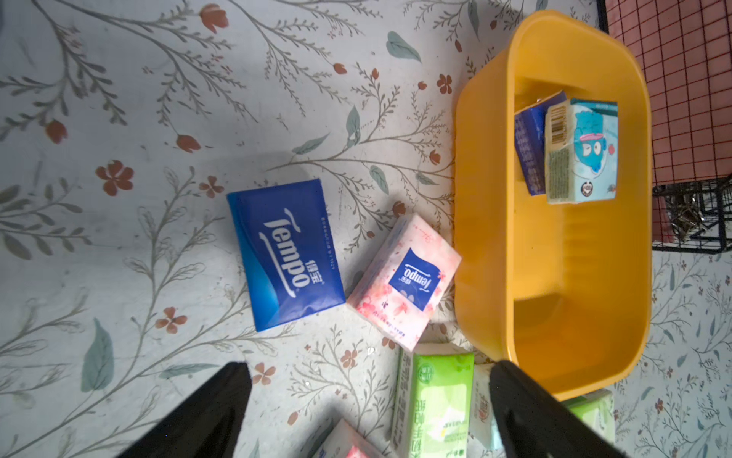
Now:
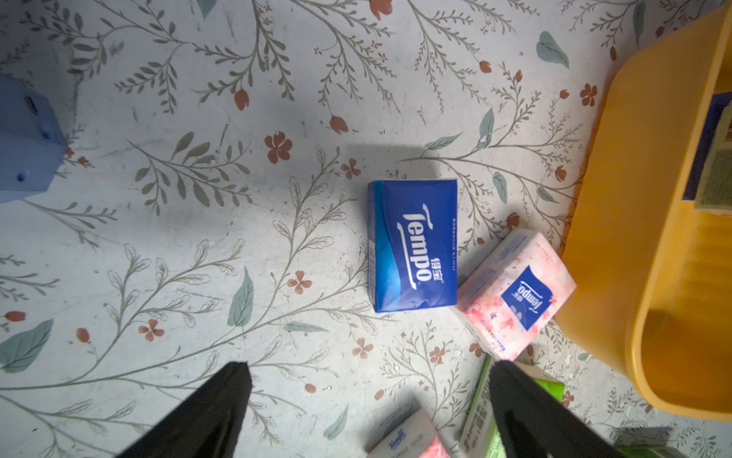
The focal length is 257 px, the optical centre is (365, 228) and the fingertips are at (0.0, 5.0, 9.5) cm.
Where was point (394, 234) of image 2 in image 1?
[259, 245]
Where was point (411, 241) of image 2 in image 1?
[279, 248]
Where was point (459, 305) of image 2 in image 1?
[351, 303]
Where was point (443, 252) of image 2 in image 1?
[318, 252]
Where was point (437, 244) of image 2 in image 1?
[309, 246]
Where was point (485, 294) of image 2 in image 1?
[373, 285]
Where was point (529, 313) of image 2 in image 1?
[421, 293]
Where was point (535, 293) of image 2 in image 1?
[422, 273]
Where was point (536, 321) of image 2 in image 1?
[429, 299]
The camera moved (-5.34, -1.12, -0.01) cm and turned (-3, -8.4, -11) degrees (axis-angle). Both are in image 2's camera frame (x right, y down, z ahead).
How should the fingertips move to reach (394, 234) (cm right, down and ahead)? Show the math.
Same point in image 1: (259, 245)
Lens distortion: small
Corrected for the turn = (259, 245) rotated by (3, 8.4, 11) degrees = (301, 215)
Disparity in x = 301 − 394 = -93 px
Pixels from centre = 301 − 365 = -64 px
Depth = (focal length × move right − pixels from centre × move ahead) ÷ disparity = (257 × (-5.34) − (-64) × (-0.01)) ÷ (-93) = (-1372.38 − 0.64) ÷ (-93) = -1373.02 ÷ (-93) = 14.8 cm
Right of the camera = (x − centre x) × depth ÷ focal length = (394 − 365) × 14.8 ÷ 257 = 1.7 cm
Down from the camera = (y − centre y) × depth ÷ focal length = (234 − 228) × 14.8 ÷ 257 = 0.3 cm
Offset = (right, down, depth) − fingertips = (1.7, 0.3, 14.8) − (0.0, 5.0, 9.5) = (1.7, -4.7, 5.3) cm
Between the fingers? no
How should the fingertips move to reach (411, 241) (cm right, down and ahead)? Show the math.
Same point in image 1: (279, 248)
Lens distortion: small
Corrected for the turn = (279, 248) rotated by (3, 8.4, 11) degrees = (318, 221)
Disparity in x = 318 − 411 = -93 px
Pixels from centre = 318 − 365 = -47 px
Depth = (focal length × move right − pixels from centre × move ahead) ÷ disparity = (257 × (-5.34) − (-47) × (-0.01)) ÷ (-93) = (-1372.38 − 0.47) ÷ (-93) = -1372.85 ÷ (-93) = 14.8 cm
Right of the camera = (x − centre x) × depth ÷ focal length = (411 − 365) × 14.8 ÷ 257 = 2.6 cm
Down from the camera = (y − centre y) × depth ÷ focal length = (241 − 228) × 14.8 ÷ 257 = 0.7 cm
Offset = (right, down, depth) − fingertips = (2.6, 0.7, 14.8) − (0.0, 5.0, 9.5) = (2.6, -4.3, 5.3) cm
Between the fingers? no
